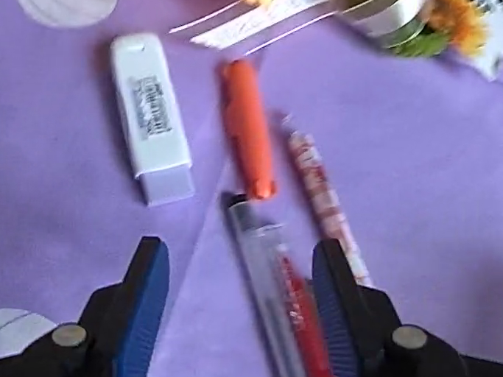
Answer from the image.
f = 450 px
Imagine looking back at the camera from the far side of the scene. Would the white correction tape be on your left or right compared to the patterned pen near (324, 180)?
Right.

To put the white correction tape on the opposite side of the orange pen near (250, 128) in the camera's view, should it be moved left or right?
Right.

